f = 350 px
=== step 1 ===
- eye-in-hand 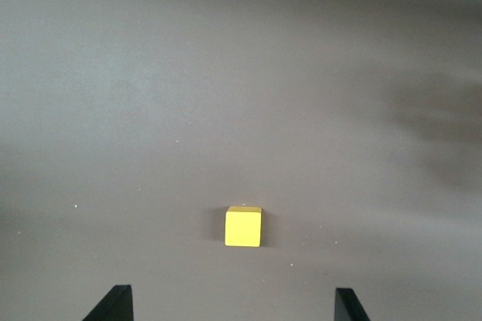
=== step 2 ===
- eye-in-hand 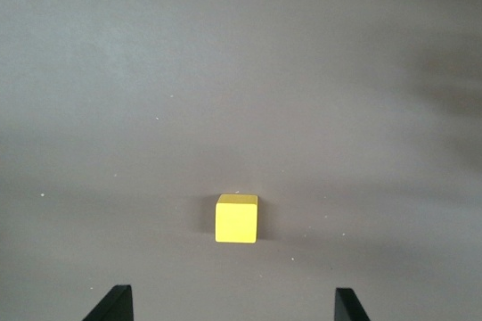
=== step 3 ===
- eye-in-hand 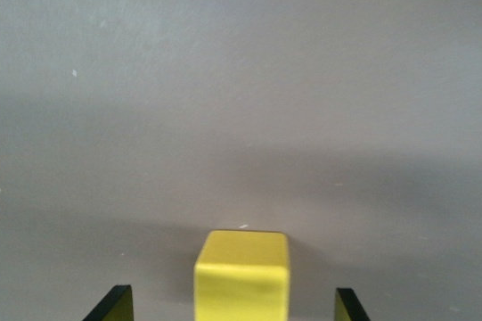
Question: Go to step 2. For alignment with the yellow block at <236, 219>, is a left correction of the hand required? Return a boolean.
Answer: True

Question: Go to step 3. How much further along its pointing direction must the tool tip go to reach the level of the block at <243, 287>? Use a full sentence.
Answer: The axial distance from the jaws to the block at <243, 287> is 1.6 cm.

